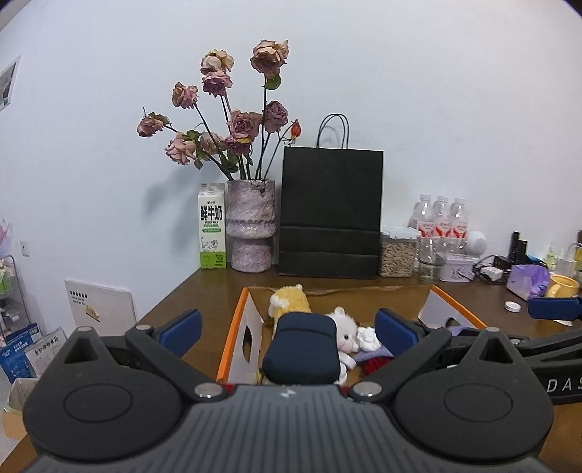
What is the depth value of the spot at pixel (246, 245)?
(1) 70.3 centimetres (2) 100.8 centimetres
(1) 70.3 centimetres
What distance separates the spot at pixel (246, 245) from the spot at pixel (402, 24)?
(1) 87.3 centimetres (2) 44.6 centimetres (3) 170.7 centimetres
(1) 87.3 centimetres
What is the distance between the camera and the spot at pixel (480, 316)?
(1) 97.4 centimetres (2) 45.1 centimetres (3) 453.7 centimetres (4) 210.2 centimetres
(2) 45.1 centimetres
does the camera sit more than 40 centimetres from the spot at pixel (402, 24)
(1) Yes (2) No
(1) Yes
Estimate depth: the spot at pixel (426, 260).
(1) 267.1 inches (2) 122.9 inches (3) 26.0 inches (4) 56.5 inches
(3) 26.0 inches
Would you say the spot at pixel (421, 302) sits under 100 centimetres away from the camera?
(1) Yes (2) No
(1) Yes
